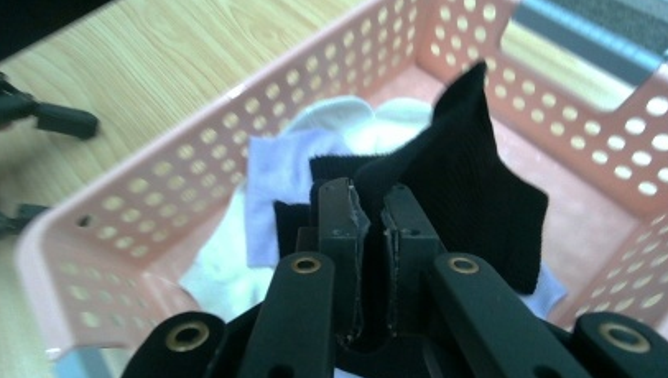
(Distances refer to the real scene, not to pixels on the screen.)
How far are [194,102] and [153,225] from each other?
0.425 ft

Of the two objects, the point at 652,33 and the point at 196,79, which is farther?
the point at 652,33

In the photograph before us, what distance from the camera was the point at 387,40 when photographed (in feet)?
0.818

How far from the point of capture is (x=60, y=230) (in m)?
0.171

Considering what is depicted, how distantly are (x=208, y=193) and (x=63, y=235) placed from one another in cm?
7.8

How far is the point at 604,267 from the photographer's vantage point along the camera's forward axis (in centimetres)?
21.3

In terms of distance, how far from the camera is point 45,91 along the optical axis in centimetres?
32.2

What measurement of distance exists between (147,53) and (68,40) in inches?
3.65

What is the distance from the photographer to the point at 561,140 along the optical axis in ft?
0.776

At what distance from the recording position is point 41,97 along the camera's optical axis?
318 mm

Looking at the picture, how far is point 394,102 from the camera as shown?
257mm

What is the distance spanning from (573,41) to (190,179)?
23.1cm

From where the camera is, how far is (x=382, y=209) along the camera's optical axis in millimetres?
93

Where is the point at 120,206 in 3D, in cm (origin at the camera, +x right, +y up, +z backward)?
(-11.3, -0.9, -18.7)

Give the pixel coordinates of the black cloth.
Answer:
(468, 186)

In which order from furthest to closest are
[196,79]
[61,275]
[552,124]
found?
[196,79]
[552,124]
[61,275]

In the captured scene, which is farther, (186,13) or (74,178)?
(186,13)

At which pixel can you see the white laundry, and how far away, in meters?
[344, 125], 0.255 meters

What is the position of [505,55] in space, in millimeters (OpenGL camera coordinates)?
(112, 88, -233)
